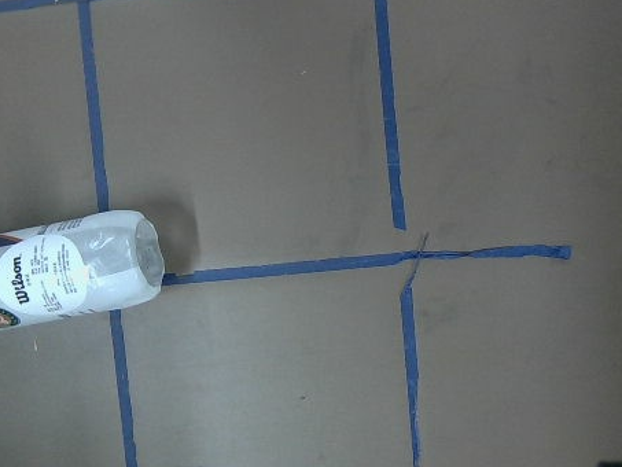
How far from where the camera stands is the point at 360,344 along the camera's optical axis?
526 millimetres

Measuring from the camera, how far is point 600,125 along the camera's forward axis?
50.0cm

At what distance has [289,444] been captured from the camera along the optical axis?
1.757ft

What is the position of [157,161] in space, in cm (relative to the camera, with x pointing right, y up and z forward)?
(-12.7, 5.9, 53.8)

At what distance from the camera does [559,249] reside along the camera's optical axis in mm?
506

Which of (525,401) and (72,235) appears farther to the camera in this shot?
(525,401)

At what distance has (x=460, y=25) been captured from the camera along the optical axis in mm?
509

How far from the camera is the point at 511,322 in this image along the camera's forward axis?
51.3 cm

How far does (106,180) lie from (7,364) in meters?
0.180

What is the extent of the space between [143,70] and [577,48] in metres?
0.351

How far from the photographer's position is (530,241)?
0.509 meters

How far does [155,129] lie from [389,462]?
0.338 m

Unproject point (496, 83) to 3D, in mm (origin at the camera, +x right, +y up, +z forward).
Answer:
(149, 121, 507)

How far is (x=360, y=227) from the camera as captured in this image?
20.58 inches

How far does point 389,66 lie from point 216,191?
174mm

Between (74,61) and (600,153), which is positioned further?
(74,61)

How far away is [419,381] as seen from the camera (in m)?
0.522

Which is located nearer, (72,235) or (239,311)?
(72,235)

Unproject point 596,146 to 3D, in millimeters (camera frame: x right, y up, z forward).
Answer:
(229, 70, 501)

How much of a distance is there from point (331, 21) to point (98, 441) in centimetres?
40.3

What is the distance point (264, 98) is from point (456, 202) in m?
0.178

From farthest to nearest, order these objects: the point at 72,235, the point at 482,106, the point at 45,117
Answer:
the point at 45,117
the point at 482,106
the point at 72,235

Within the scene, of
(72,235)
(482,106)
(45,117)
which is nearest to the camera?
(72,235)
